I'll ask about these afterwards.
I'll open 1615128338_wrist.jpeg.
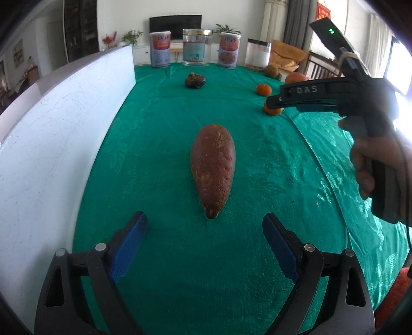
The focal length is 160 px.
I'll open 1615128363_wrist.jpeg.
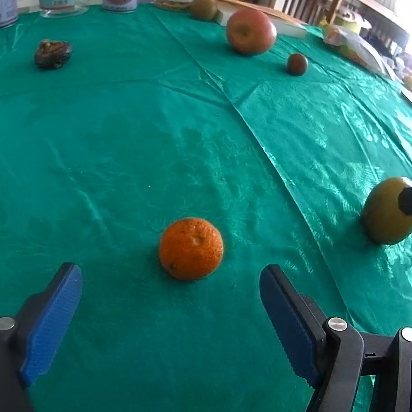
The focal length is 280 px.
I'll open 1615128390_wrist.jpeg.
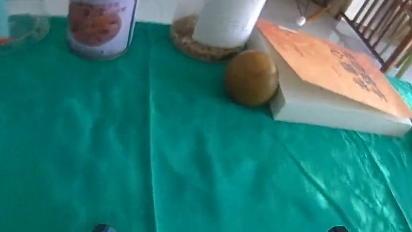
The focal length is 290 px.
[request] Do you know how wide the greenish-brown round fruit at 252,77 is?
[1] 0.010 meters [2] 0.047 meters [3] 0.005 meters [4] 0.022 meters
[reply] [2] 0.047 meters
